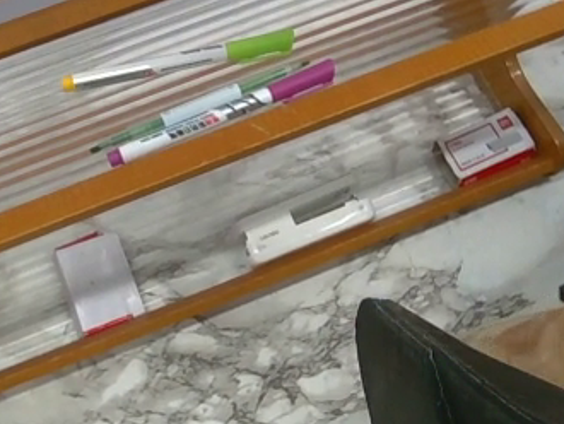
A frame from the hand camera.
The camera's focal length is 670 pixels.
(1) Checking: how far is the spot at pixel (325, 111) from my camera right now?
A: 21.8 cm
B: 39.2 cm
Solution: B: 39.2 cm
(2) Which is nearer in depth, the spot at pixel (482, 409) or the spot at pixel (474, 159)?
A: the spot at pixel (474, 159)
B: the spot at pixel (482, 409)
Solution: B: the spot at pixel (482, 409)
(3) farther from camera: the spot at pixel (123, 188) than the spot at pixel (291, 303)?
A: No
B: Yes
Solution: A: No
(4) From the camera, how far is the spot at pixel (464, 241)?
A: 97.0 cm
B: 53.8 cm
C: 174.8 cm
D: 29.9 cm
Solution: B: 53.8 cm
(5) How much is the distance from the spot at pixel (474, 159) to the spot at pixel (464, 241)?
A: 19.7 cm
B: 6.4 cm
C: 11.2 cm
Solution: B: 6.4 cm
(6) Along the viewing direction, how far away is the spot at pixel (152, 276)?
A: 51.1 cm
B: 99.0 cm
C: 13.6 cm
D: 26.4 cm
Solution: A: 51.1 cm
